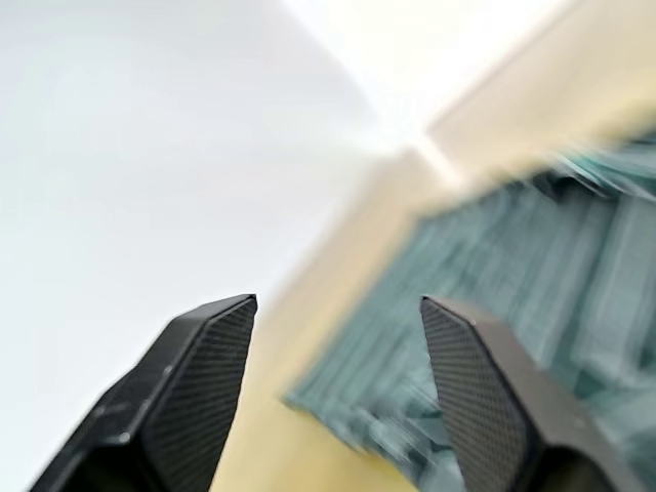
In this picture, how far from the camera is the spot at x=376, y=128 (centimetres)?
That's 86.6 cm.
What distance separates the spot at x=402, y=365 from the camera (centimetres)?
26.2 cm or so.
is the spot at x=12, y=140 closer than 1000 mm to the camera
Yes
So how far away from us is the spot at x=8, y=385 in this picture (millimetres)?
489 mm, roughly.
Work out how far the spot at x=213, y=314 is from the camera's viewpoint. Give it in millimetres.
75 mm, roughly.
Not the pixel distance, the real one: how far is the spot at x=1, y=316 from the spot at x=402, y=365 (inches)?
About 25.3 in apart.
